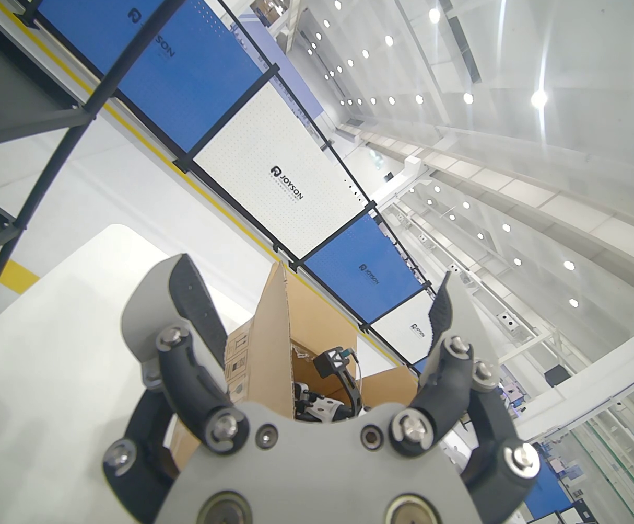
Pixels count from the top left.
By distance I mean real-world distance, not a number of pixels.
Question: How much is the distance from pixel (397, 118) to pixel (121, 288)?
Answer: ~8.85 meters

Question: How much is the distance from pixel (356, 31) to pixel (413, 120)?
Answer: ~2.77 meters

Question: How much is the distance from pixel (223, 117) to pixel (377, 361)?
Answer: ~3.26 meters

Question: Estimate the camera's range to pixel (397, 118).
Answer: ~7.53 meters

